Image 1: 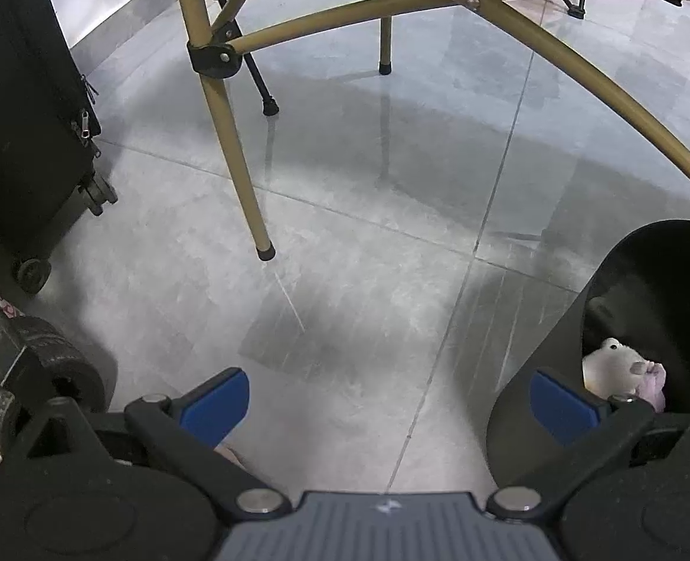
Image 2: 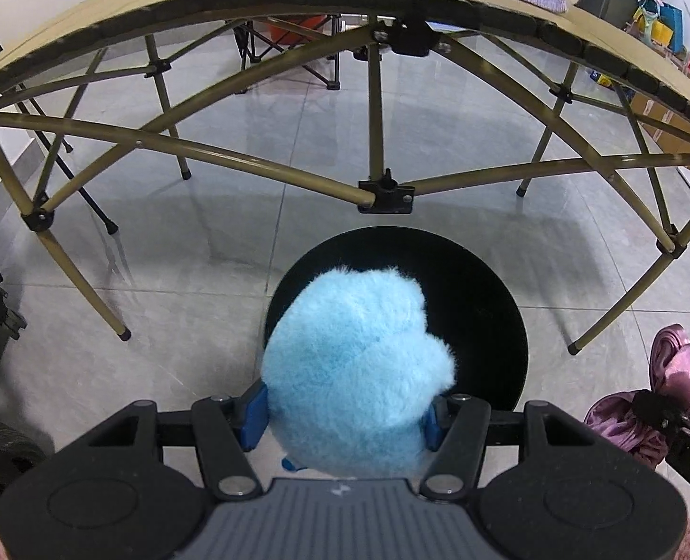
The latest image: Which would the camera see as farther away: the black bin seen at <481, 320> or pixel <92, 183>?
pixel <92, 183>
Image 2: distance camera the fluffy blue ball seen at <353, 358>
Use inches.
4.4 inches
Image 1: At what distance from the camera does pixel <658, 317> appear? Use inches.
13.5 inches
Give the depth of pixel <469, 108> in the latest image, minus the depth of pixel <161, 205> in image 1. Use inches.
16.2 inches
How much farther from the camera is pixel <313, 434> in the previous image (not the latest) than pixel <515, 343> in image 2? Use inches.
7.3 inches
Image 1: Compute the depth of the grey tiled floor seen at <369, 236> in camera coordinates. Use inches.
22.8 inches
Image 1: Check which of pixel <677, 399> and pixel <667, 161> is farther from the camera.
pixel <667, 161>
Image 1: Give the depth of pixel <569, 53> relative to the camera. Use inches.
7.4 inches
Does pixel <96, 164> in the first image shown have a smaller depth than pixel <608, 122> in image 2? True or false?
true
